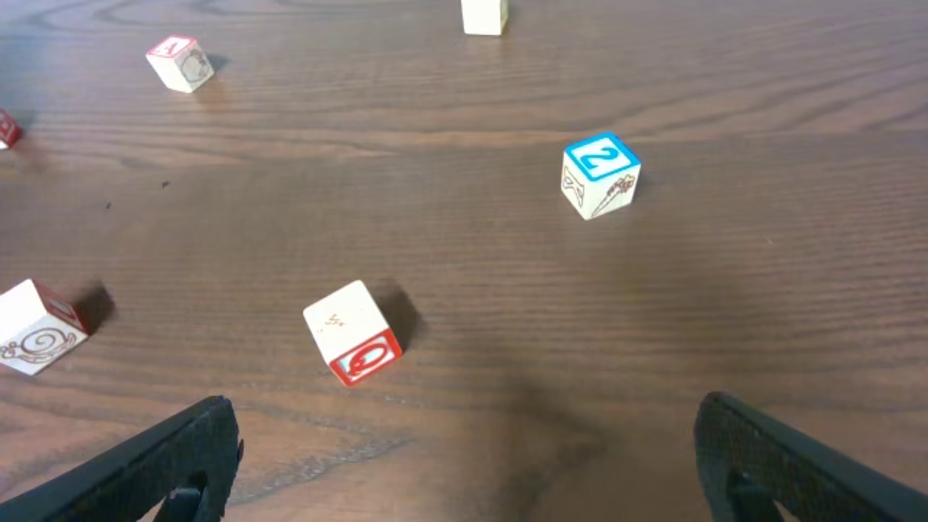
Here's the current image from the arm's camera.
Seen from the camera, the offset of the white cube at 601,168 from the block at 353,334 is 11.8 centimeters to the right, 7.8 centimeters up and 3.4 centimeters forward.
The answer for where the swirl drawing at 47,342 is vertically in the image relative to the white cube at 601,168 is down.
Since the swirl drawing won't move, the block at 353,334 must go to the left in the image to meet it.
